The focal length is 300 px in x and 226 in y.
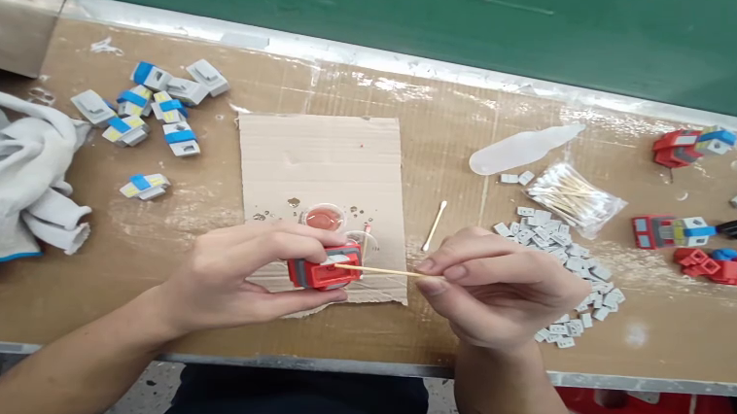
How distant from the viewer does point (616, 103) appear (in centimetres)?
41.6

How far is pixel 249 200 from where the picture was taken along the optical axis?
274 millimetres

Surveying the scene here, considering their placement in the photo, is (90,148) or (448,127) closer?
(90,148)

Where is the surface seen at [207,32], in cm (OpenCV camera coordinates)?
(-15.7, -22.3, 29.3)

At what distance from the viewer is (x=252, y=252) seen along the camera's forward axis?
14.4cm

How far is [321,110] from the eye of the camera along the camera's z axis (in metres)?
0.31

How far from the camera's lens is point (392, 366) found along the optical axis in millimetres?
292

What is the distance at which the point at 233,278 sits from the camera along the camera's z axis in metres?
0.14

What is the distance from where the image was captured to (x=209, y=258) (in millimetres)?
143

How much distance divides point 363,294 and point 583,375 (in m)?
0.28

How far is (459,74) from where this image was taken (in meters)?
0.36

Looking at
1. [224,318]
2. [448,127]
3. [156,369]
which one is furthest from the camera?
[156,369]

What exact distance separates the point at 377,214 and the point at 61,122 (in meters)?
0.29

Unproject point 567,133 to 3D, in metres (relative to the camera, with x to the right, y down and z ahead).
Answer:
(0.143, -0.069, 0.261)

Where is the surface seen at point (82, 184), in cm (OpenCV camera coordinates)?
(-25.7, -2.8, 23.8)

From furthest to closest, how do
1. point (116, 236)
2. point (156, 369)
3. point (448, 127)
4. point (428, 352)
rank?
1. point (156, 369)
2. point (448, 127)
3. point (428, 352)
4. point (116, 236)

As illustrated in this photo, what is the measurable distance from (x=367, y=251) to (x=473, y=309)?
5.64 inches

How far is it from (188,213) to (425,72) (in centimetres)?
30.7

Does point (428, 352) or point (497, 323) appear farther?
point (428, 352)

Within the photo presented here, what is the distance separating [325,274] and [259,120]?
0.21 metres

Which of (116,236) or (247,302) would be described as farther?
(116,236)

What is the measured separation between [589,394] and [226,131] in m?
1.39

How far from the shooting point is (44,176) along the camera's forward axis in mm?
193
